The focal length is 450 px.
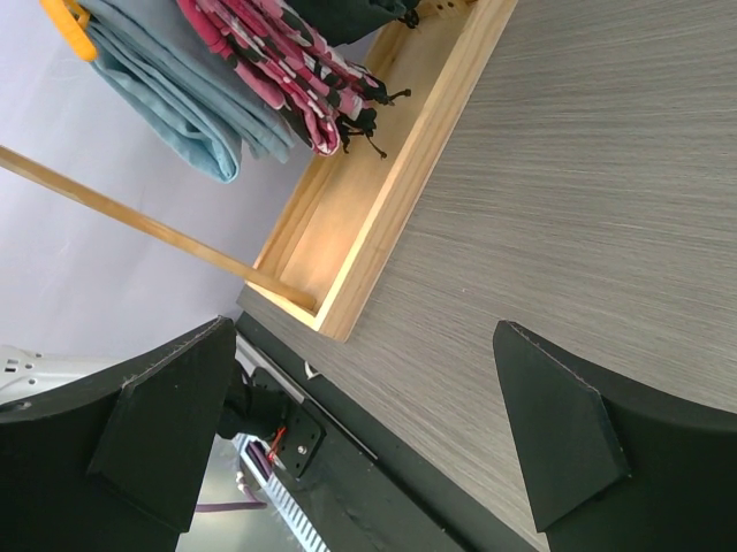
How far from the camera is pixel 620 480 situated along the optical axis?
7.4 centimetres

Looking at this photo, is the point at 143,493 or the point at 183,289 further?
the point at 183,289

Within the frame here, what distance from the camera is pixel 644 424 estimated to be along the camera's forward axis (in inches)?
2.67

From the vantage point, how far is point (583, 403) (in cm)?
8.7

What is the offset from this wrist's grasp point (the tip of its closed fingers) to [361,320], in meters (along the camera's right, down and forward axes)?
(-0.009, 0.041, 0.443)

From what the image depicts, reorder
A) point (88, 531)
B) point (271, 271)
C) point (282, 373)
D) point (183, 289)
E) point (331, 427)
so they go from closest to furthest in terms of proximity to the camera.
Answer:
1. point (88, 531)
2. point (331, 427)
3. point (282, 373)
4. point (271, 271)
5. point (183, 289)

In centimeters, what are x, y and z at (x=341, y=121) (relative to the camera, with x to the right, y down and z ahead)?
(-3.7, -19.5, 57.0)

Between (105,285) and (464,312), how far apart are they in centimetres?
59.3

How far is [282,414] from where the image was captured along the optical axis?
0.60 metres

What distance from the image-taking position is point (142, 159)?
0.72 meters

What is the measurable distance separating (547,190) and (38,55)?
690 mm

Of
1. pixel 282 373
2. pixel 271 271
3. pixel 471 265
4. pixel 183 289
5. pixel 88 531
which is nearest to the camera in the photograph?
pixel 88 531

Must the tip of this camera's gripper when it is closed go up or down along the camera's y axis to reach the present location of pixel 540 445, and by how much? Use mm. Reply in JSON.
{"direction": "down", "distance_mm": 24}

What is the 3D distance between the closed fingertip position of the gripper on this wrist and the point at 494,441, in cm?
31.2

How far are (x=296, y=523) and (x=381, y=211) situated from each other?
39.0 centimetres

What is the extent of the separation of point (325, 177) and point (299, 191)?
52mm

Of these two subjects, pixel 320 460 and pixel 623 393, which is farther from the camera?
pixel 320 460

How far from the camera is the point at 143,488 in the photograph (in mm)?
91

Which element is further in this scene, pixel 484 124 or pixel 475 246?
pixel 484 124

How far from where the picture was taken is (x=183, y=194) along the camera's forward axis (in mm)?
766

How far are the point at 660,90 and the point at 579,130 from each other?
0.254 ft

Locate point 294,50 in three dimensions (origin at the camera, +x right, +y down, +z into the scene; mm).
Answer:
(-81, -240, 475)

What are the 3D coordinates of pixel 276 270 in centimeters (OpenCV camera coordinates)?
(-15.6, -0.8, 75.4)

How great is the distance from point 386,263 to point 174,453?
50.4 cm

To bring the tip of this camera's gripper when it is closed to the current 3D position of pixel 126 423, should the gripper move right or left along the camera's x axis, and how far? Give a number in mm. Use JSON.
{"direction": "left", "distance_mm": 43}

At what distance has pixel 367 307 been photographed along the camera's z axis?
592 mm

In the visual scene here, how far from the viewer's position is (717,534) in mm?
58
